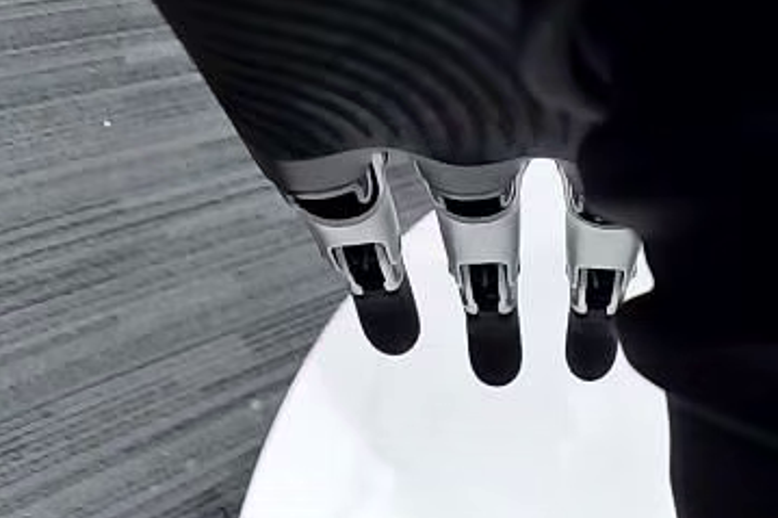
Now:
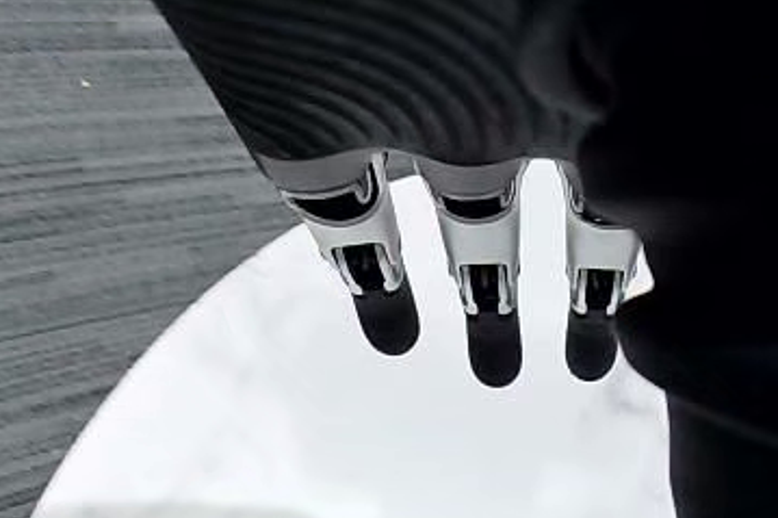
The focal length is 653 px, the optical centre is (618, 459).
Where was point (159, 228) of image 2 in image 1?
[204, 259]
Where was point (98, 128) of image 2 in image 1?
[129, 168]
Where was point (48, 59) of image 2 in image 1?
[68, 105]
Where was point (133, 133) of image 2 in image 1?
[162, 167]
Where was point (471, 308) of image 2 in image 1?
on the gripper
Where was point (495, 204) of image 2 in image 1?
on the gripper
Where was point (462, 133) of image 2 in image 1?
on the gripper
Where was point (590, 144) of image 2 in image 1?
on the gripper
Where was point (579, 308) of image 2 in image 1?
on the gripper
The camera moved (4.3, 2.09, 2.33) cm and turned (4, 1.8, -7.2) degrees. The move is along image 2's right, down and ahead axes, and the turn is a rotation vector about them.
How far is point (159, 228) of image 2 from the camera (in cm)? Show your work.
Match in image 1: (204, 259)
Lens distortion: small
Corrected for the turn = (204, 259) rotated by (-4, -1.8, 7.2) degrees = (210, 253)
Shift in x = 210 − 159 = 51 px
Pixels from centre = 210 − 618 = -408 px
Depth = (focal length × move right − pixels from centre × move ahead) / shift = (653 × 4.3 − (-408) × 2.33) / 51 = (2807.9 − (-950.64)) / 51 = 3758.54 / 51 = 73.7 cm
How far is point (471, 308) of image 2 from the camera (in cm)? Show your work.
Match in image 1: it moves with the camera, so can't triangulate
Depth by eye ≈ 18.7 cm
